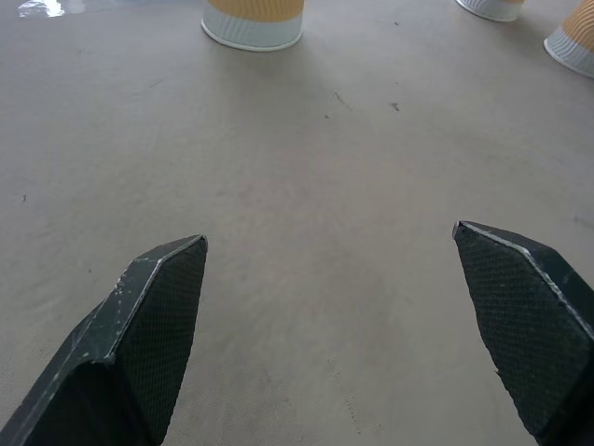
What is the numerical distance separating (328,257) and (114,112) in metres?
0.13

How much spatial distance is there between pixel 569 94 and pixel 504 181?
0.523 feet

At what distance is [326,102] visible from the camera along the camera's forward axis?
0.23 meters

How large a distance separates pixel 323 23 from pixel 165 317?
11.35 inches

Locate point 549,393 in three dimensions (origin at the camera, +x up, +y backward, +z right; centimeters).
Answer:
(-3.0, -6.4, 4.5)

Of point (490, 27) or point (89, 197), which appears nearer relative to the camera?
point (89, 197)

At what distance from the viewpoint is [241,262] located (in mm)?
145

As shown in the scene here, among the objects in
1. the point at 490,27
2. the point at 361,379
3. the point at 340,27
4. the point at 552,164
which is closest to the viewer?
the point at 361,379

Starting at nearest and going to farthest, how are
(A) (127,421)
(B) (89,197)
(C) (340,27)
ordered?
(A) (127,421), (B) (89,197), (C) (340,27)

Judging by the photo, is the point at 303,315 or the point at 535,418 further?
the point at 303,315

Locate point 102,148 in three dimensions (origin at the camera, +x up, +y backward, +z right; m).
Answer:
(0.034, -0.167, -0.089)

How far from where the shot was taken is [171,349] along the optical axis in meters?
0.07

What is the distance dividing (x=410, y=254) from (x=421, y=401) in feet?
0.20

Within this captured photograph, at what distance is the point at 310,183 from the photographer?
17.9cm

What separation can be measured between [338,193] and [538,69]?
0.881ft

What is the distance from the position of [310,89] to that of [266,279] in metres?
0.14

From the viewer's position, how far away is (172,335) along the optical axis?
76 millimetres

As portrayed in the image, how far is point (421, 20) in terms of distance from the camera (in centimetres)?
33.9

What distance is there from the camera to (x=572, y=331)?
0.196 ft

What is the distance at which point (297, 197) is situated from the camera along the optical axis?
172 millimetres

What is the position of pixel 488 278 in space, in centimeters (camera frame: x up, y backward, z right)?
(-1.3, -8.5, 4.5)

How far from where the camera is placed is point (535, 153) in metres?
0.24

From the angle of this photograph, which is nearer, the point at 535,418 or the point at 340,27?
the point at 535,418
